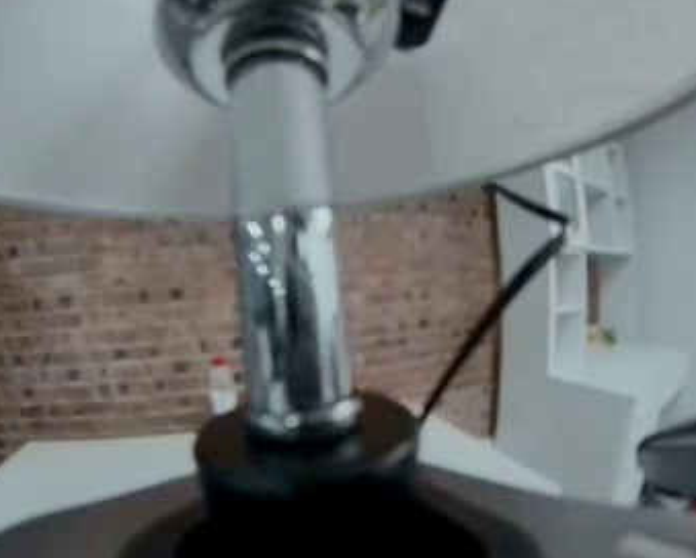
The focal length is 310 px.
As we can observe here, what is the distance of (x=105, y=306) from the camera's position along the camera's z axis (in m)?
0.777

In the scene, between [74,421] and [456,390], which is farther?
[456,390]

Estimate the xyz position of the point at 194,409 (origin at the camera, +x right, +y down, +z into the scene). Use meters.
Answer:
(-0.492, 0.419, 0.868)

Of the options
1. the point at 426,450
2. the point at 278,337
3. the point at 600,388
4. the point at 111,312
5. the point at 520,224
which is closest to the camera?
the point at 278,337

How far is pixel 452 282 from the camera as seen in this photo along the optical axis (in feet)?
4.189

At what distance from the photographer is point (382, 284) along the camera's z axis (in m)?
1.145

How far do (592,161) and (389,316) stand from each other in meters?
1.359

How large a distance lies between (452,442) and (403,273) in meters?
0.646

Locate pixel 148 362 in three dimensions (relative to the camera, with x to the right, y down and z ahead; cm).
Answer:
(-61.5, 25.3, 82.2)

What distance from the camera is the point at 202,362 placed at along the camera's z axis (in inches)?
34.94

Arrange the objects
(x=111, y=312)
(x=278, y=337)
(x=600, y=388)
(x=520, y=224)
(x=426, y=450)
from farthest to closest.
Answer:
(x=520, y=224), (x=600, y=388), (x=111, y=312), (x=426, y=450), (x=278, y=337)

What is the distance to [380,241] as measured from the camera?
1147 millimetres

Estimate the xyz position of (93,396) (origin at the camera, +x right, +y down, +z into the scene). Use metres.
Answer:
(-0.796, 0.364, 0.743)

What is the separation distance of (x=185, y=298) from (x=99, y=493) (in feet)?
1.926

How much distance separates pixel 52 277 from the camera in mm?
710

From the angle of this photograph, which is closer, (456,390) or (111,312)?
(111,312)

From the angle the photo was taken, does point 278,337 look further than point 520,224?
No

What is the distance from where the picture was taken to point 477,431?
4.387ft

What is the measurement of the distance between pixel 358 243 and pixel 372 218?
4.41 inches

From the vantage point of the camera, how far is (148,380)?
2.683 ft

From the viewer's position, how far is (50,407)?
26.76 inches

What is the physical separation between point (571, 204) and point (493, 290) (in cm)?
52.1

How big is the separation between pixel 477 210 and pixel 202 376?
1.297 metres
